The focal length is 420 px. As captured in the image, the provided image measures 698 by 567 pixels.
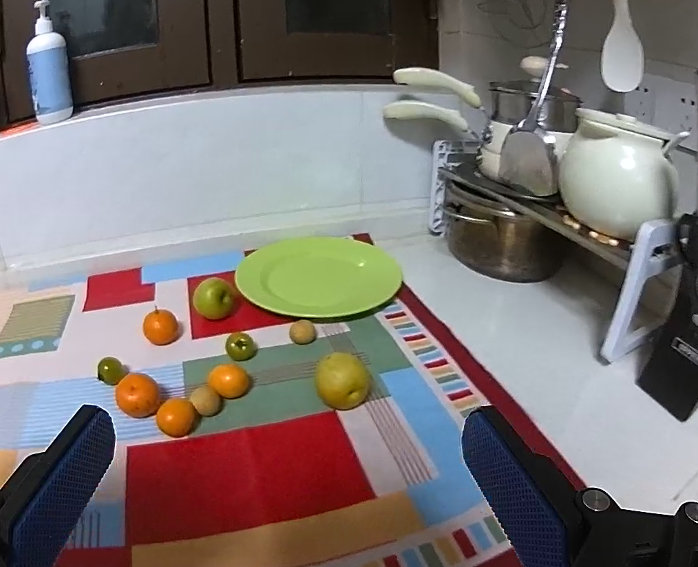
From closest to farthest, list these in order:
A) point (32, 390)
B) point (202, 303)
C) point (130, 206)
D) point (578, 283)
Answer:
point (32, 390)
point (202, 303)
point (130, 206)
point (578, 283)

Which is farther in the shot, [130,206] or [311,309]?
[130,206]

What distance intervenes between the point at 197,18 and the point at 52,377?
53.8 centimetres

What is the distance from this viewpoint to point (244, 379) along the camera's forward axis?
0.371 metres

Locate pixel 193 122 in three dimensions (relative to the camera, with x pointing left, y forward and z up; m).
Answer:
(0.211, 0.532, 0.226)

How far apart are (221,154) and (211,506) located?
47.0cm

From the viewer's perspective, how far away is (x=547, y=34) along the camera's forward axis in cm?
52.1

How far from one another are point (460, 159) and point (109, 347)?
0.592 meters

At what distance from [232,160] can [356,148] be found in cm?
19.4

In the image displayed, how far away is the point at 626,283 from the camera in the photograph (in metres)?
0.371

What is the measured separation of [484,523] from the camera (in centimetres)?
26.6

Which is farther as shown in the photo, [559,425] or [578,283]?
[578,283]

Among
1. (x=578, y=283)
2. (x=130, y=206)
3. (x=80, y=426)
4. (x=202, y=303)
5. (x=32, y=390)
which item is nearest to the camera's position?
(x=80, y=426)

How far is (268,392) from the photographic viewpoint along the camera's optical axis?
386mm

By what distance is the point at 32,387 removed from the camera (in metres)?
0.349

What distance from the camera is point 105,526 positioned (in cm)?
23.6

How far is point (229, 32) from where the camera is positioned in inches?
21.45

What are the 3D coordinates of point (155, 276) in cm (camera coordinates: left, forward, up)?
(27.7, 56.3, 0.9)

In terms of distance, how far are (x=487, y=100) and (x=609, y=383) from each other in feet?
1.634

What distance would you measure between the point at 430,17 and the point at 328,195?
382 millimetres

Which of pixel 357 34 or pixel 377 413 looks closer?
pixel 377 413

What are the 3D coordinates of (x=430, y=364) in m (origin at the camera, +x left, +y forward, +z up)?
(-0.086, 0.429, -0.083)

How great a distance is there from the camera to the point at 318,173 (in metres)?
0.639
